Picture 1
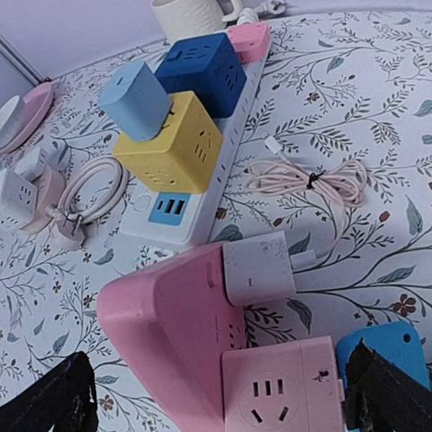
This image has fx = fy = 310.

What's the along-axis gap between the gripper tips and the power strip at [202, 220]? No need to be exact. Roughly 16 cm
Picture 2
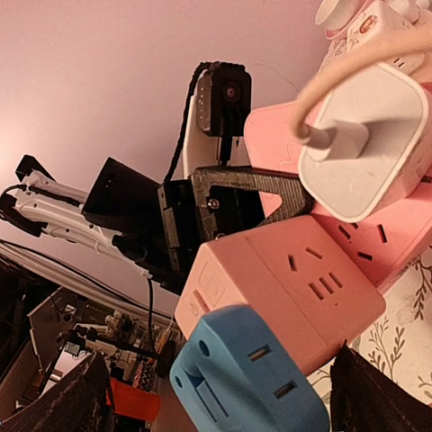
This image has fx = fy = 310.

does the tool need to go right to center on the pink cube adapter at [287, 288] Yes
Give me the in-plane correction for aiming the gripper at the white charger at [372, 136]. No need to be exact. Right 4 cm, then up 8 cm
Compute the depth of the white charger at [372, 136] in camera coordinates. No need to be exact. Roughly 6 cm
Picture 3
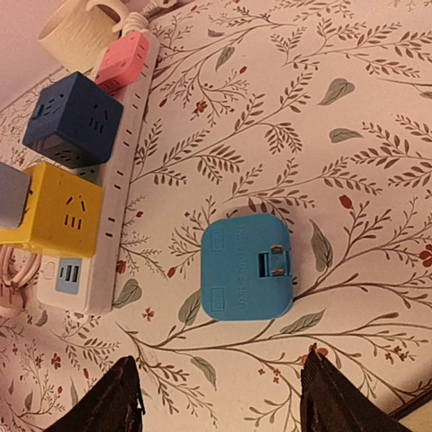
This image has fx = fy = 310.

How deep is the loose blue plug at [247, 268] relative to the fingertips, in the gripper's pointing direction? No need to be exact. Roughly 9 cm
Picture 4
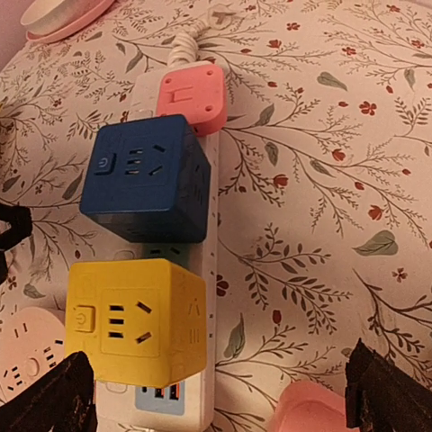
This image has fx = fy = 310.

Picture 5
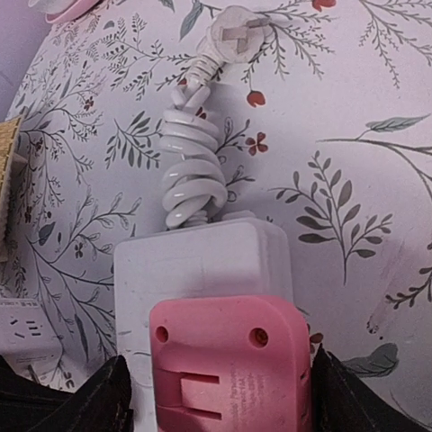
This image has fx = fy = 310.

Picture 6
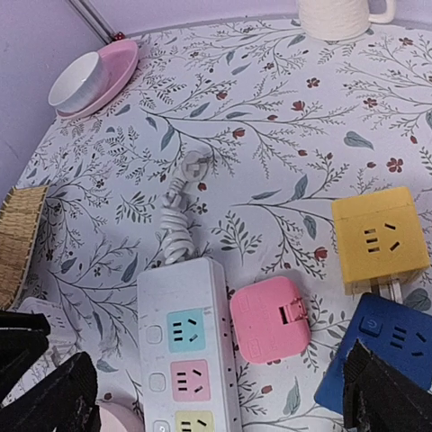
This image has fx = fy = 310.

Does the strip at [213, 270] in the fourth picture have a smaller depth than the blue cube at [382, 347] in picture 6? No
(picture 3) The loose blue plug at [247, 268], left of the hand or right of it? Right
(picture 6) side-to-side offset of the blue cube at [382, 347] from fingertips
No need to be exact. Right 9 cm
